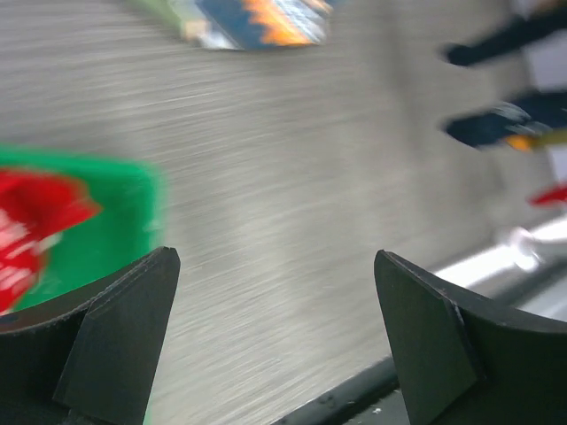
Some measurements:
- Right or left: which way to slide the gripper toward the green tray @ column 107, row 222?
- left
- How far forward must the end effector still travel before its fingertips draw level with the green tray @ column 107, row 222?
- approx. 10.3cm
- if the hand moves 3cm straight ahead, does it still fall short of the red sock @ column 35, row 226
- yes
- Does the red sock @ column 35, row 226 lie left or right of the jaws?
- left
